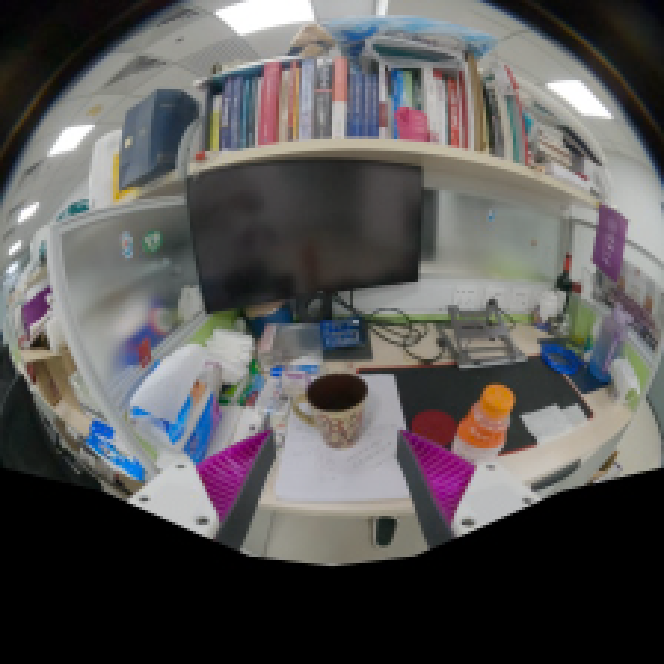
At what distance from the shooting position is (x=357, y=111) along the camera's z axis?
0.382 meters

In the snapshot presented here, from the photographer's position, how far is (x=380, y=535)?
31.67 inches

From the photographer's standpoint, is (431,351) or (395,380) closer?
(395,380)

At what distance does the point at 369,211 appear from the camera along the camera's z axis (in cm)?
56.8

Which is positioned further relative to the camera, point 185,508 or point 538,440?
point 538,440

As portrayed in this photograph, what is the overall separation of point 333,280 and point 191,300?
1.125ft

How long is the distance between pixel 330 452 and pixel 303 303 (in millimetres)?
427

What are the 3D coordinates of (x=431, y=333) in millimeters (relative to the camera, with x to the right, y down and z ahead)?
(294, 9, 744)

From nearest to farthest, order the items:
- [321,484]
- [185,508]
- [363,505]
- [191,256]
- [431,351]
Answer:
1. [185,508]
2. [363,505]
3. [321,484]
4. [191,256]
5. [431,351]

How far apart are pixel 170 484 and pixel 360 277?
2.037 feet

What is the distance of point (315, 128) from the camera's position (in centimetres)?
41.5

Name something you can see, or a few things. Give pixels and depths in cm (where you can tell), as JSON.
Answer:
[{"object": "orange bottle", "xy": [484, 422], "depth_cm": 23.2}, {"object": "brown patterned mug", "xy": [336, 404], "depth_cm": 44.7}, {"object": "dark monitor", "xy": [306, 223], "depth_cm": 54.2}, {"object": "clear plastic bottle", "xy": [606, 345]}]

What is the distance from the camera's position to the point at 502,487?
6.8cm

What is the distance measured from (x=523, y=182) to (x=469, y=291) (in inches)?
15.65

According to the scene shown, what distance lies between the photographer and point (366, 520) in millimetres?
931

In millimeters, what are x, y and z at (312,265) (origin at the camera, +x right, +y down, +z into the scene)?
(-49, -153, 595)

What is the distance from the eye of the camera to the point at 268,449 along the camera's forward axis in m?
0.131

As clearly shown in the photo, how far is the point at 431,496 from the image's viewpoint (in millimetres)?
80
